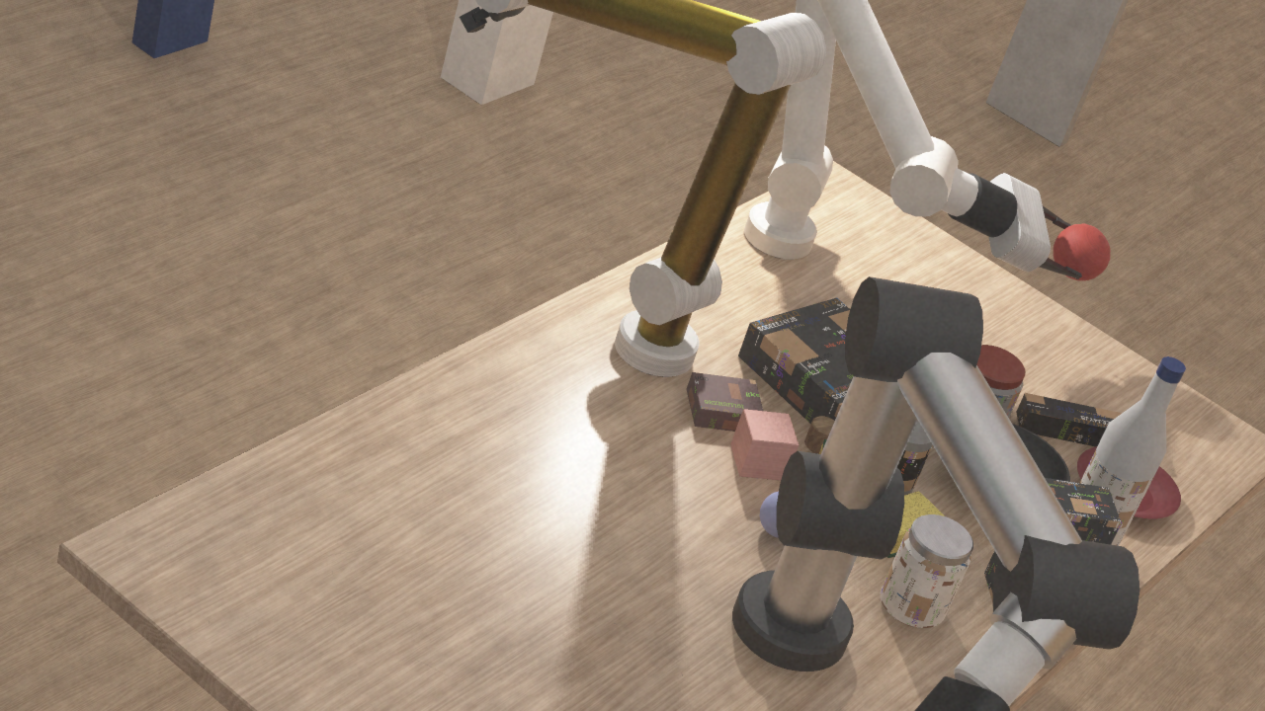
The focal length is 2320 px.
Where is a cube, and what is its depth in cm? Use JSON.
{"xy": [763, 443], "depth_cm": 282.2}
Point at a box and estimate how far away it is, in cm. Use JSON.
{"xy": [720, 400], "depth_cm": 291.6}
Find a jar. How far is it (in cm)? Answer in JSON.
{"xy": [927, 571], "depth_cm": 265.2}
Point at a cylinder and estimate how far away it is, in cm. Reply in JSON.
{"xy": [818, 433], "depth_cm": 291.0}
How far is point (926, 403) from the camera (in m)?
2.341
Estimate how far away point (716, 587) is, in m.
2.676
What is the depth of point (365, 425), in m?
2.746
